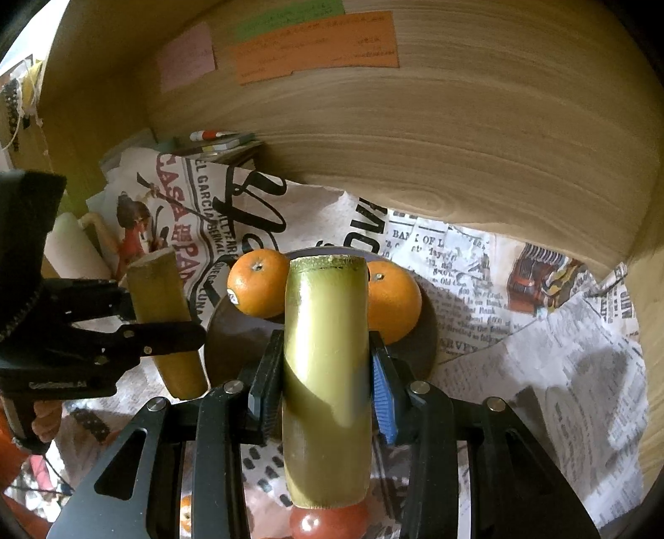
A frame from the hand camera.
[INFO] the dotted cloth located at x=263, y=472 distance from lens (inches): 5.4
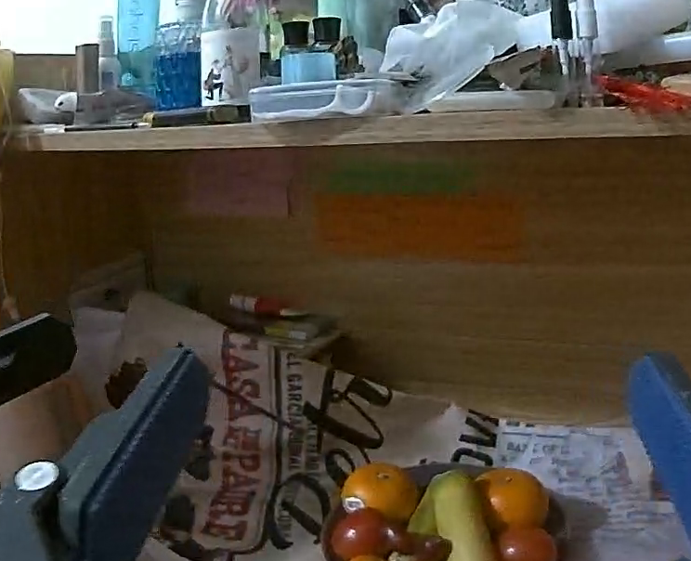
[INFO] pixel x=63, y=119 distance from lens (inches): 18.5
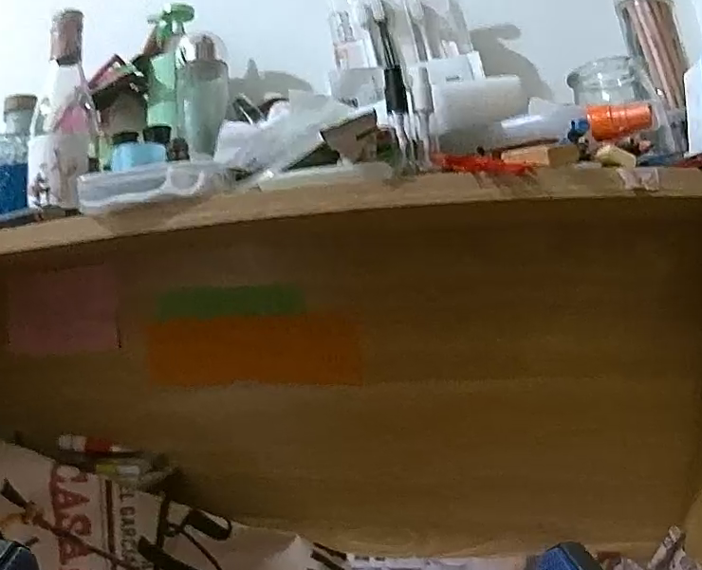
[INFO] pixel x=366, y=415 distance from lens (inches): 20.5
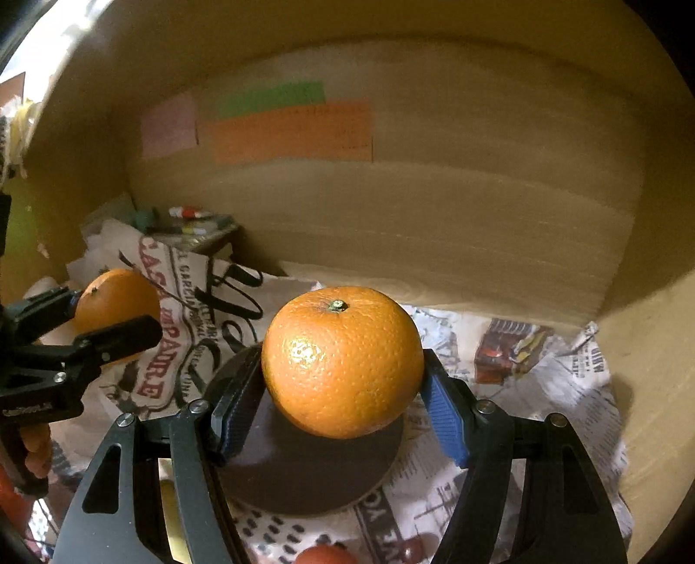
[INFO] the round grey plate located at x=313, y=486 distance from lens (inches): 6.7
